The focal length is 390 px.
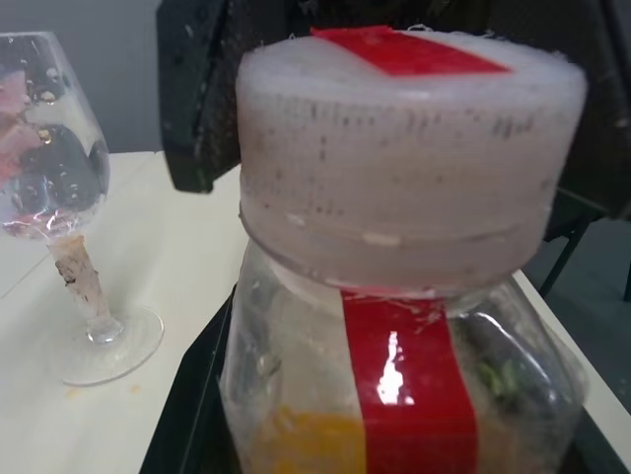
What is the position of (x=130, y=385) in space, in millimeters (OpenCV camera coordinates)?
(-107, 85, 225)

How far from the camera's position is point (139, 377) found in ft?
0.752

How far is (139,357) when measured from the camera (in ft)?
0.785

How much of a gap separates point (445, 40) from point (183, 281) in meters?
0.279

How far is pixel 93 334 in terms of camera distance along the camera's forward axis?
9.53 inches

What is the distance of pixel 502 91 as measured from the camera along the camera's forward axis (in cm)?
5.7

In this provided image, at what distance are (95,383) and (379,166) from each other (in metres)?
0.233

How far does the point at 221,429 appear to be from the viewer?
0.061 meters

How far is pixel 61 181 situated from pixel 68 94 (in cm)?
3.9

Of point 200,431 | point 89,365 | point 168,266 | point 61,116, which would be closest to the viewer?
point 200,431

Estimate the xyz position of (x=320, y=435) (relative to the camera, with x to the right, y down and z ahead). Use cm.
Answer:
(0.1, 3.0, 5.9)

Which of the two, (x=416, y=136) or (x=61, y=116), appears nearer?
(x=416, y=136)

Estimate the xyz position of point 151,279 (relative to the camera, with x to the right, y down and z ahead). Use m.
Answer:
(-0.131, 0.032, 0.311)

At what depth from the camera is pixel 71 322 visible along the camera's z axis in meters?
0.270

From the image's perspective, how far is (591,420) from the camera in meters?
0.066

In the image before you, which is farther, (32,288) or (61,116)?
(32,288)

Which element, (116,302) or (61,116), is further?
(116,302)

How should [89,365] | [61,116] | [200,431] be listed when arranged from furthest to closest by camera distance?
[89,365] → [61,116] → [200,431]

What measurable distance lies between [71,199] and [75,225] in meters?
0.016

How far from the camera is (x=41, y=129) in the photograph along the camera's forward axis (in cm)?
16.6

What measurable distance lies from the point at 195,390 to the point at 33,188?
163 millimetres

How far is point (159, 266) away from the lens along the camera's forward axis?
0.327m

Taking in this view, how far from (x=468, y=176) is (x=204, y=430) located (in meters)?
0.056
